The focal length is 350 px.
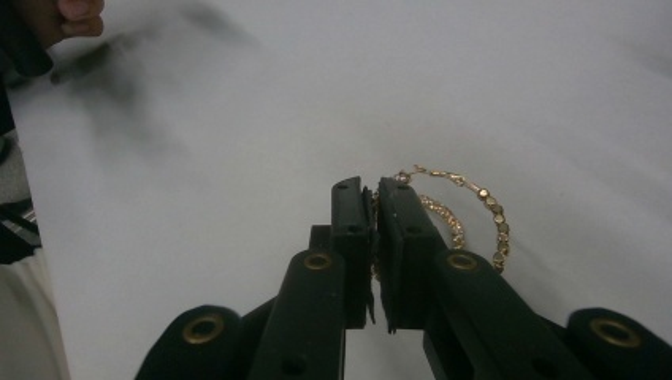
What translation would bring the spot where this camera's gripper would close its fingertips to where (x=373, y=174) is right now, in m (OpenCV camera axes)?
(0.010, -0.014, 0.060)

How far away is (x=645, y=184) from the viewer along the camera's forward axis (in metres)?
0.142

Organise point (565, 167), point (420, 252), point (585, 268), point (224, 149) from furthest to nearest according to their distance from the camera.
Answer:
point (224, 149) → point (565, 167) → point (585, 268) → point (420, 252)

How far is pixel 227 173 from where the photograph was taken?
19.3 centimetres

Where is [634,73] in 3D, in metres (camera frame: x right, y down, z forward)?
(0.149, -0.058, 0.170)

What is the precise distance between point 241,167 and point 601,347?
17.3cm

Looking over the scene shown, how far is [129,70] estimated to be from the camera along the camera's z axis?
26.3 cm

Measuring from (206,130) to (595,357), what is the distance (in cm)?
21.0

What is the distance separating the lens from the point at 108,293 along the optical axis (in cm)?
17.1

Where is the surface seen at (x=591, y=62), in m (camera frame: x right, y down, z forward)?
(0.134, -0.066, 0.178)

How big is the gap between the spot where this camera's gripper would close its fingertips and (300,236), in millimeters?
59

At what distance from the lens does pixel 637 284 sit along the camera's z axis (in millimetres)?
126

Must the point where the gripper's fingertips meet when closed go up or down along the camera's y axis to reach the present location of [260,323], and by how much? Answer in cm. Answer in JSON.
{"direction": "down", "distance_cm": 1.8}

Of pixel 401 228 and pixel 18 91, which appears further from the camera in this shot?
pixel 18 91

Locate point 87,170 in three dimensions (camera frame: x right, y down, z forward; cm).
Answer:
(-15.8, -1.2, 21.8)

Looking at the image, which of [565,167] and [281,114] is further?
[281,114]

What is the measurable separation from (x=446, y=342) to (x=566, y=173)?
4.87 inches

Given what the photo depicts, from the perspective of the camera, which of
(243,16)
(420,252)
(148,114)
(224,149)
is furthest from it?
(243,16)

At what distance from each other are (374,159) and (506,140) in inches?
2.53

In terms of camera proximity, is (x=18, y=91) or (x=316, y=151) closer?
(x=316, y=151)

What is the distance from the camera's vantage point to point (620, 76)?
0.170 m

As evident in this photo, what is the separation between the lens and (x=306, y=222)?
0.548ft

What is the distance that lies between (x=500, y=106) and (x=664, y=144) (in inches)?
2.71

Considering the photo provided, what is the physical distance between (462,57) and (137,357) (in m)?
0.226

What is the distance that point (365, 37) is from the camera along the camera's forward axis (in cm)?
22.5

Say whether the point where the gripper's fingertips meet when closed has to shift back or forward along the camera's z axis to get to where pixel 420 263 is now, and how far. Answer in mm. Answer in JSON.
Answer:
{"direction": "back", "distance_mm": 37}

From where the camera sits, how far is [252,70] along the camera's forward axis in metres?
0.233
